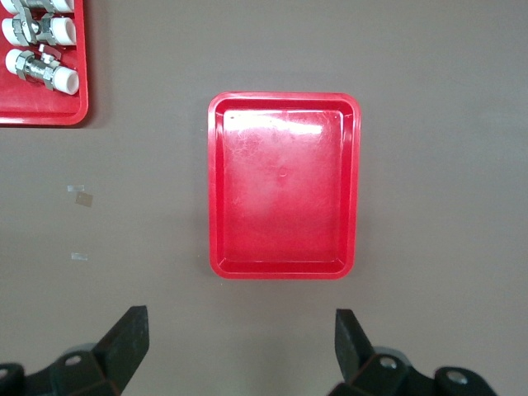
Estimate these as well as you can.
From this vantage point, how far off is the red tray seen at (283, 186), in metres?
About 0.592 metres
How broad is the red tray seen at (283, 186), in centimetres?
About 26.4 centimetres
